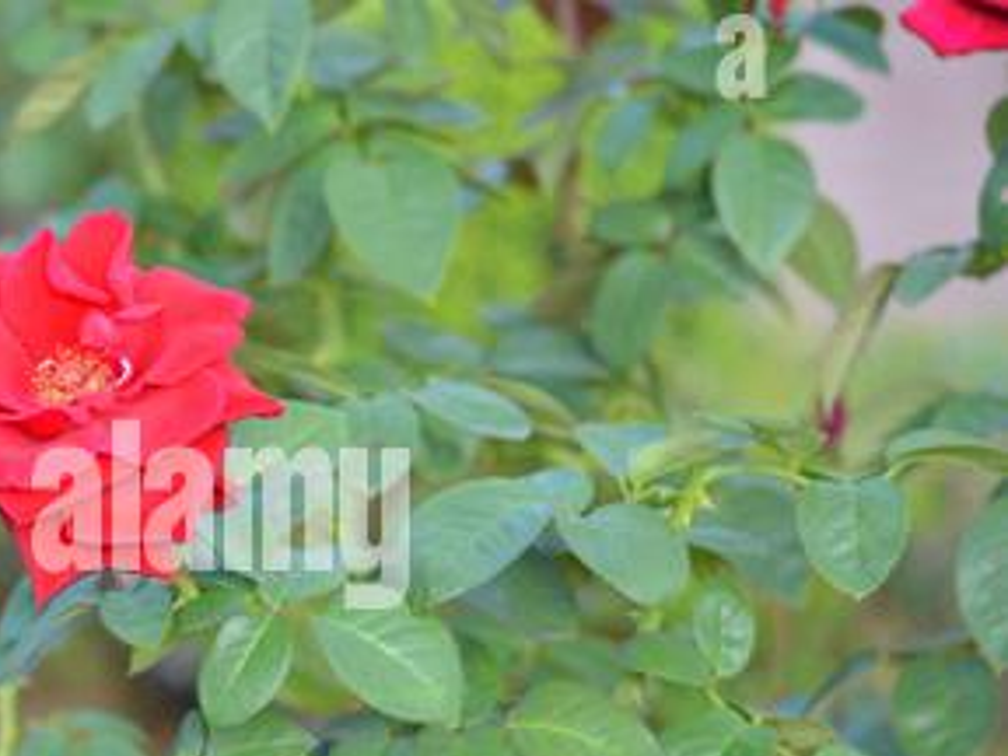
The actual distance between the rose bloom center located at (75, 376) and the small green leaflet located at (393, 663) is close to 10.7 centimetres.
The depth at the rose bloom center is 91.3 centimetres.
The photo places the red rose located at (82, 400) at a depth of 88.1 centimetres.
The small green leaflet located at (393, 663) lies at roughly 88.3 centimetres from the camera.
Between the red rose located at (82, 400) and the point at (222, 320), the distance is 4.8 centimetres.
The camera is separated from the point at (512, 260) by 129.6 centimetres.
